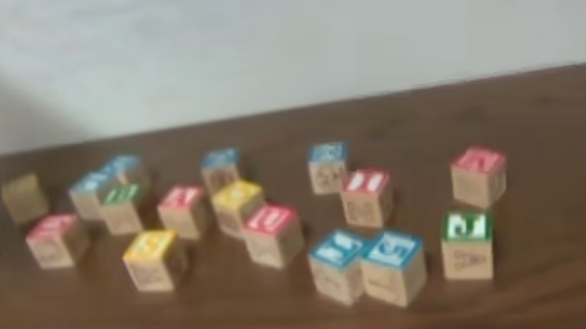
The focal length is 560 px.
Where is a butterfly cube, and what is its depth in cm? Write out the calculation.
Location: (334, 254)
Endpoints: (336, 230), (336, 300)
Apparent size = 300 - 230 = 70 px
True size: about 4.5 cm
Depth = focal length * true size / apparent size = 560 * 4.5 / 70 = 36.0 cm
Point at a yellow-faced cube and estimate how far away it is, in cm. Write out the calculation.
Location: (237, 203)
Endpoints: (220, 227), (250, 183)
Apparent size = sqrt((250 - 220)^2 + (227 - 183)^2) = 53 px
True size: about 4.1 cm
Depth = focal length * true size / apparent size = 560 * 4.1 / 53 = 43.3 cm
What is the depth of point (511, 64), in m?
0.607
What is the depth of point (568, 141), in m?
0.470
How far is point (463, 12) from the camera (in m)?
0.578
